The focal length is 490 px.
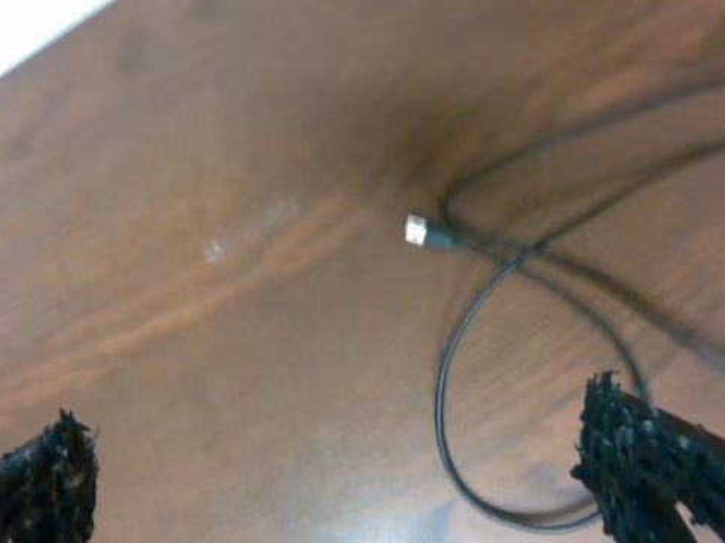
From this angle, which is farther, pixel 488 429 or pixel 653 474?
pixel 488 429

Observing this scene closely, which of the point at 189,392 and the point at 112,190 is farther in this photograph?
the point at 112,190

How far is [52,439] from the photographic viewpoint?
0.264 feet

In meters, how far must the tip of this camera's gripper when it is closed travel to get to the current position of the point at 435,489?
0.24

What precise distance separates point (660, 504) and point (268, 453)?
29.8 cm

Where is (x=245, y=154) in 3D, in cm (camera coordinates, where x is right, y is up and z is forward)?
(-9.5, 9.5, 39.0)

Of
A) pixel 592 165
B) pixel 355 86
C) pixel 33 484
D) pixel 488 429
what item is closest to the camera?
pixel 33 484

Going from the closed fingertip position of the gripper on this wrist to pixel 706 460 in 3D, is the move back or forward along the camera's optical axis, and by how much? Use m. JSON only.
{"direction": "back", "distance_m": 0.025}

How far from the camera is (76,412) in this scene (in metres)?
0.37

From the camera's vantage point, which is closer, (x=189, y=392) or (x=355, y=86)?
(x=189, y=392)

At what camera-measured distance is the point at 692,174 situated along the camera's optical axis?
0.32 metres

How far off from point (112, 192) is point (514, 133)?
0.33m

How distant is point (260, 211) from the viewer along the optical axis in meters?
0.38

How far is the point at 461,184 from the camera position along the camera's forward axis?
34.9 centimetres

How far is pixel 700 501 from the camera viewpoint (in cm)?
6.7

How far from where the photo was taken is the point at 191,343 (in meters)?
0.36

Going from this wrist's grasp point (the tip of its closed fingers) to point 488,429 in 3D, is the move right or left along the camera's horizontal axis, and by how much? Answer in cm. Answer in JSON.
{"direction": "right", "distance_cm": 8.6}

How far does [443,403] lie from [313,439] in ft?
0.29

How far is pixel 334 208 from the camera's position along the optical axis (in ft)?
1.19

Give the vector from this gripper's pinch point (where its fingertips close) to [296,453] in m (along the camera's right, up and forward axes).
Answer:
(-0.036, -0.089, 0.234)

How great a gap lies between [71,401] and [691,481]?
1.363 feet

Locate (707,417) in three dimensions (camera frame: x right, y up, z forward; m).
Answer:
(0.194, -0.082, 0.293)

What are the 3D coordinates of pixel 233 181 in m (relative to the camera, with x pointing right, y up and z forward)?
(-0.104, 0.072, 0.386)

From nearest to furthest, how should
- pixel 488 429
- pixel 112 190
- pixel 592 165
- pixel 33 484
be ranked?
pixel 33 484, pixel 488 429, pixel 592 165, pixel 112 190

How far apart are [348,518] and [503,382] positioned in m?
0.13

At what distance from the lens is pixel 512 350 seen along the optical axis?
1.046 ft

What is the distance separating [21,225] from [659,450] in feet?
1.65
